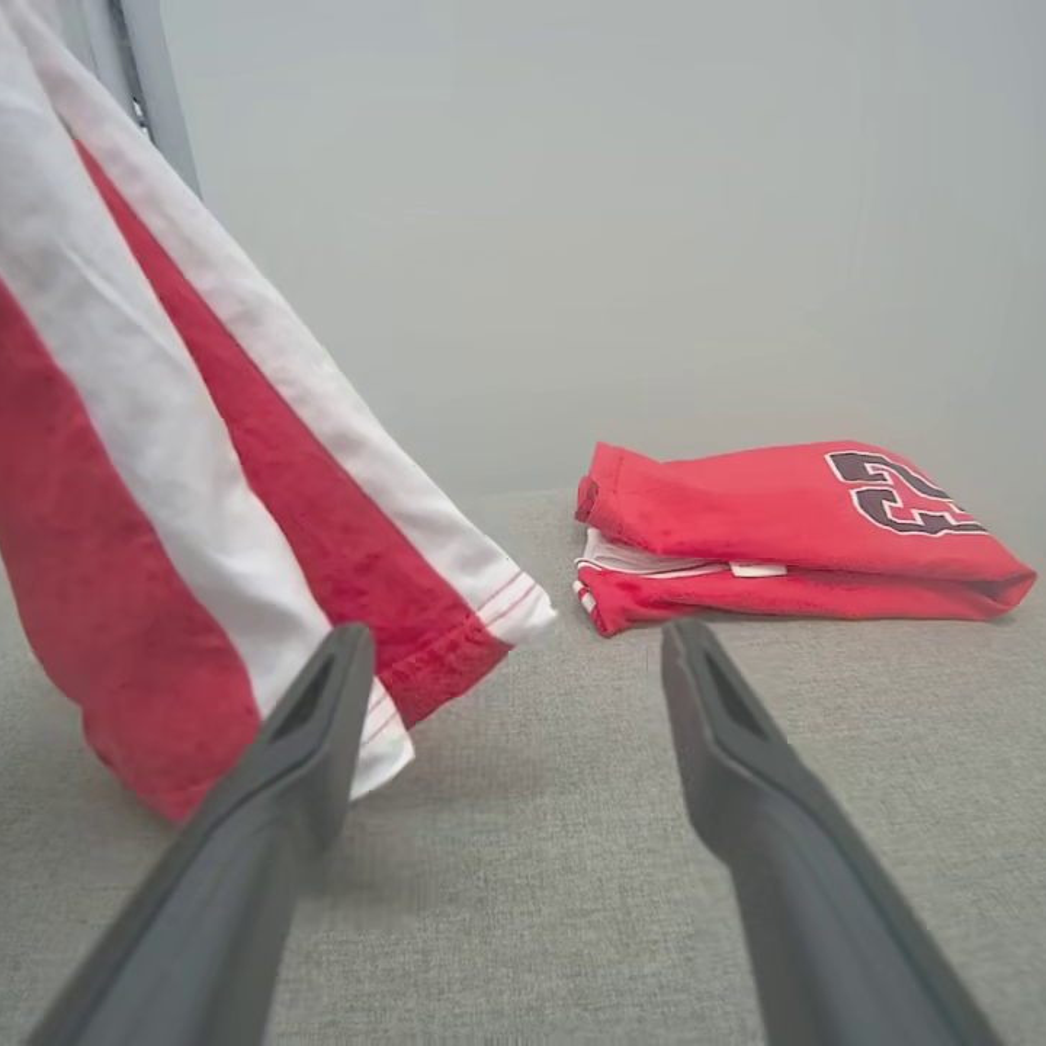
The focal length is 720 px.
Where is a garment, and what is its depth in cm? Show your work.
Location: (815, 528)
Opposite edges: (587, 539), (991, 537)
Size in the image = sqrt((991 - 587)^2 + (539 - 537)^2) = 404 px
Real size ≈ 19.0 cm
Depth = focal length * real size / size in the image = 720 * 19.0 / 404 = 33.9 cm
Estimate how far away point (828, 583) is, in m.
0.331
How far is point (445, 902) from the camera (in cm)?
21.1
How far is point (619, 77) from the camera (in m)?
0.597
